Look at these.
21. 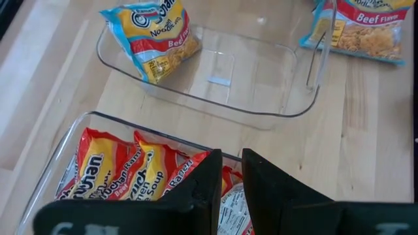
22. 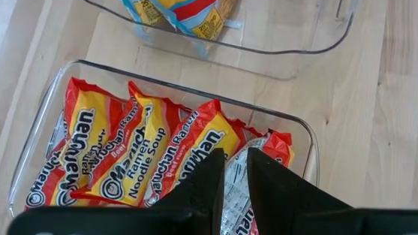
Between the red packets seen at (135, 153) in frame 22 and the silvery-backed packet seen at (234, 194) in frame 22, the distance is 9.8cm.
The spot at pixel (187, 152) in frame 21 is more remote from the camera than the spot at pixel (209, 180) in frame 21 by 20.0cm.
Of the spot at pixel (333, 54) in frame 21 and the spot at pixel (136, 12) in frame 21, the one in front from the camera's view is the spot at pixel (136, 12) in frame 21.
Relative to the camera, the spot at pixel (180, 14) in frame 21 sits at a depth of 28.8cm.
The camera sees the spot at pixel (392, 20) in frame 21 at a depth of 29.8cm.
